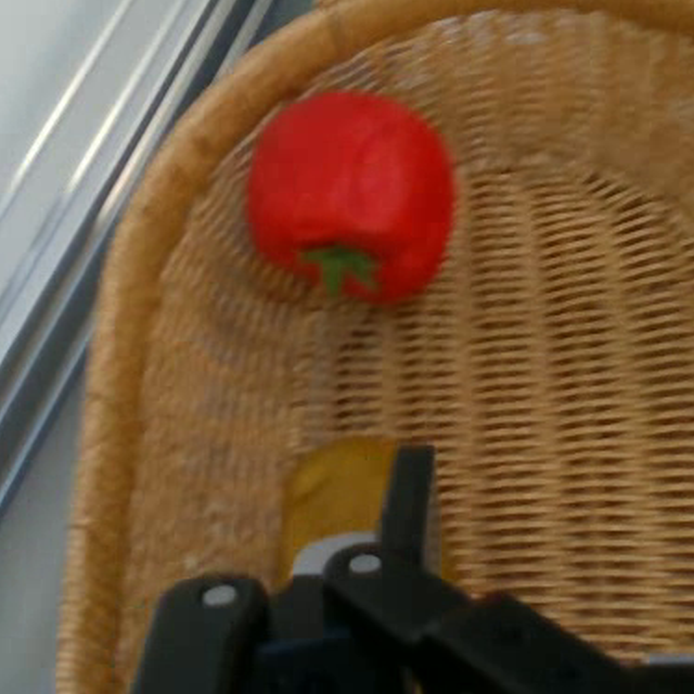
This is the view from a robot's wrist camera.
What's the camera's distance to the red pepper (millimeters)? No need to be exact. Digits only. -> 381
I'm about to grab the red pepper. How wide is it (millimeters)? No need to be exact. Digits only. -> 73
